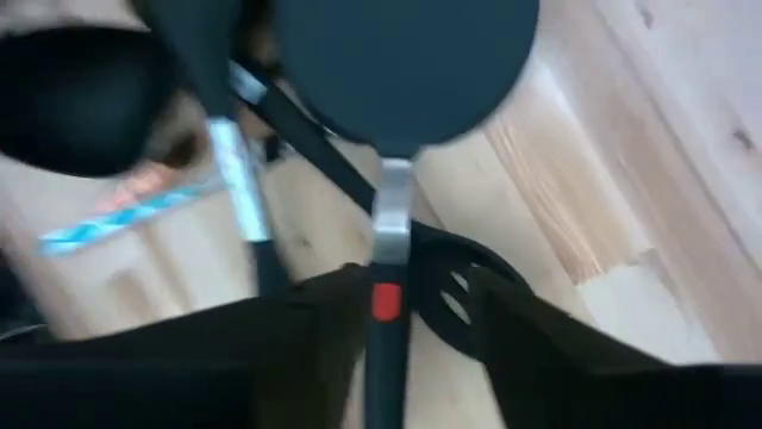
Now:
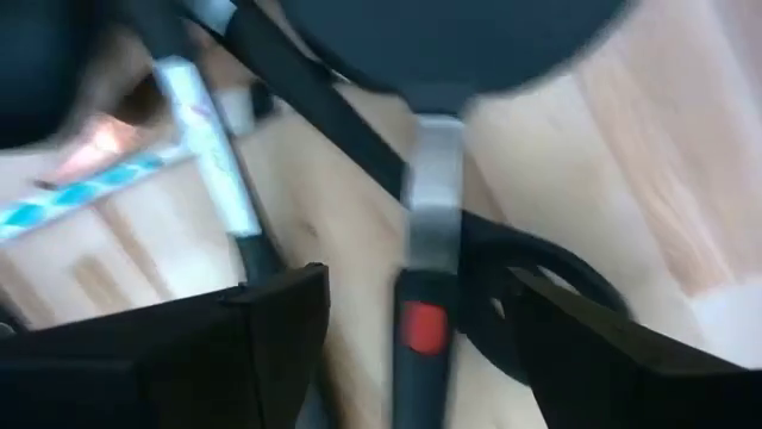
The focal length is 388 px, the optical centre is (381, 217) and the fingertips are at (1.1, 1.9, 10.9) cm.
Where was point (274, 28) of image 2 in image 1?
[287, 99]
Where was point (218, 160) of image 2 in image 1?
[245, 186]
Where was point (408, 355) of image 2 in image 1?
[376, 325]
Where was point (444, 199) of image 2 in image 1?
[400, 214]
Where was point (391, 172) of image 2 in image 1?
[365, 196]
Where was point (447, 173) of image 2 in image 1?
[402, 197]
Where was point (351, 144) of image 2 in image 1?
[339, 178]
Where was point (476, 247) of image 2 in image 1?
[422, 246]
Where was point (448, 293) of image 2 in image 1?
[402, 275]
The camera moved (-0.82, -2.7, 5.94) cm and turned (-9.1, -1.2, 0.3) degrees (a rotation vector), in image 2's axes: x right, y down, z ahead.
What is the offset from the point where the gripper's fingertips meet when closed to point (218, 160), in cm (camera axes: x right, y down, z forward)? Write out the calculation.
In image 1: (245, 186)
Lens distortion: small
Without the rotation = (245, 186) rotated by (9.1, 1.2, -0.3) degrees = (250, 124)
Parallax in y = 124 - 160 = -36 px
Pixels from centre = 124 - 217 = -93 px
Depth = (focal length * move down - pixels from centre * move ahead) / parallax = (388 * (-2.7) - (-93) * 5.94) / (-36) = (-1047.6 - (-552.42)) / (-36) = -495.18 / (-36) = 13.8 cm
Right of the camera = (x - centre x) * depth / focal length = (218 - 381) * 13.8 / 388 = -5.8 cm
Down from the camera = (y - centre y) * depth / focal length = (160 - 217) * 13.8 / 388 = -2.0 cm
From the fingertips = (right, down, depth) - fingertips = (-5.8, -2.0, 13.8) - (1.1, 1.9, 10.9) = (-6.9, -3.9, 2.9) cm
Between the fingers? no
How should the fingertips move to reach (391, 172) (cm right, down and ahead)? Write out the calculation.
In image 1: (365, 196)
Lens distortion: small
Without the rotation = (365, 196) rotated by (9.1, 1.2, -0.3) degrees = (373, 133)
Parallax in y = 133 - 172 = -39 px
Pixels from centre = 133 - 217 = -84 px
Depth = (focal length * move down - pixels from centre * move ahead) / parallax = (388 * (-2.7) - (-84) * 5.94) / (-39) = (-1047.6 - (-498.96)) / (-39) = -548.64 / (-39) = 14.1 cm
Right of the camera = (x - centre x) * depth / focal length = (391 - 381) * 14.1 / 388 = 0.4 cm
Down from the camera = (y - centre y) * depth / focal length = (172 - 217) * 14.1 / 388 = -1.6 cm
From the fingertips = (right, down, depth) - fingertips = (0.4, -1.6, 14.1) - (1.1, 1.9, 10.9) = (-0.7, -3.5, 3.2) cm
Between the fingers? no
